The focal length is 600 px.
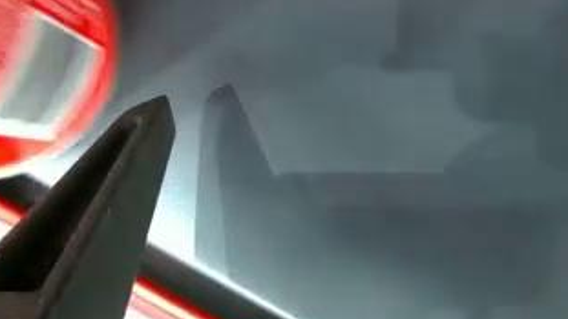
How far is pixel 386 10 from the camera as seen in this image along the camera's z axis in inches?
6.28

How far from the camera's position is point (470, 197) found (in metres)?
0.156

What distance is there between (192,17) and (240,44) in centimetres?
1.4

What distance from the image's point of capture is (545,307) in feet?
0.504

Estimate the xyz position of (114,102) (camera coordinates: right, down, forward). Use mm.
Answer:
(-43, -15, 160)

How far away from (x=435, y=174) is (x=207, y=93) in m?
0.063

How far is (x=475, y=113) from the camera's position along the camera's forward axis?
6.19 inches

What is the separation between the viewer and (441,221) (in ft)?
0.510

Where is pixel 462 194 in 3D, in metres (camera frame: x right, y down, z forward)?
(0.048, 0.009, 0.156)

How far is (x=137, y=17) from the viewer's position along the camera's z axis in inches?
6.30

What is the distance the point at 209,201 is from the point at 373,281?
47 millimetres

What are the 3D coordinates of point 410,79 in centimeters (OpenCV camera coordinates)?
(3.4, -2.2, 15.8)

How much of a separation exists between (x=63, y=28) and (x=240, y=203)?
0.058 metres

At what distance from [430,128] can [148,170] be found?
0.076 metres

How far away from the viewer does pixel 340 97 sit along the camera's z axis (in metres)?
0.158

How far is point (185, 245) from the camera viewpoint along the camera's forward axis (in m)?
0.157

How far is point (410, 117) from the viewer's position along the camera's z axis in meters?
0.158
